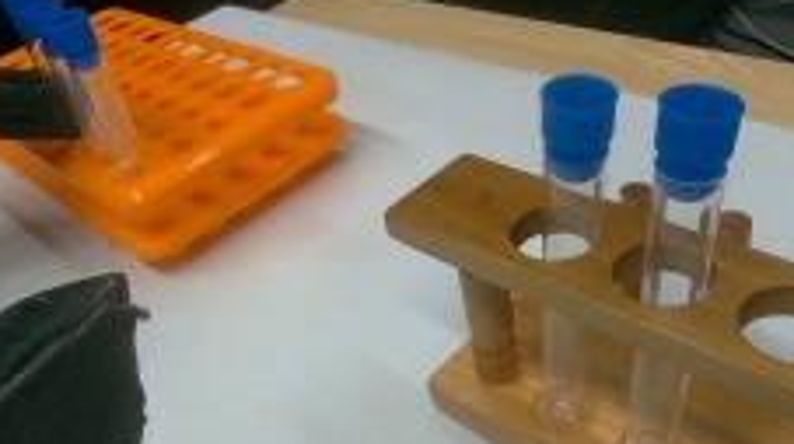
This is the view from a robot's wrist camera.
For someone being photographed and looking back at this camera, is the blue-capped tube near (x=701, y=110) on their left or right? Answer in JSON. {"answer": "left"}
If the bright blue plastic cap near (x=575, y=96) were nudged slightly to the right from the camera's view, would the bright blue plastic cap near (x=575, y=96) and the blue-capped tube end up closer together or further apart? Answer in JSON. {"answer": "closer together"}
